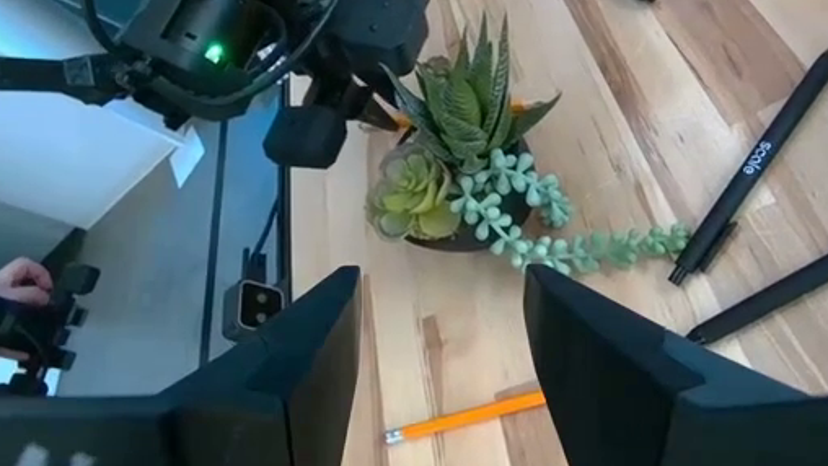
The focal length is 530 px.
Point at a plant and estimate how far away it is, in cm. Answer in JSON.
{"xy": [409, 209], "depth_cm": 31.0}
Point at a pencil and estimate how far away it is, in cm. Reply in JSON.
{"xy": [525, 404], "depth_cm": 29.7}
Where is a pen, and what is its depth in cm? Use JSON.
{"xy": [709, 237], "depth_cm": 26.2}
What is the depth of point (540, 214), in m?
0.328
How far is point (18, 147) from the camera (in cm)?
293.4
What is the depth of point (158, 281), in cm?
268.3
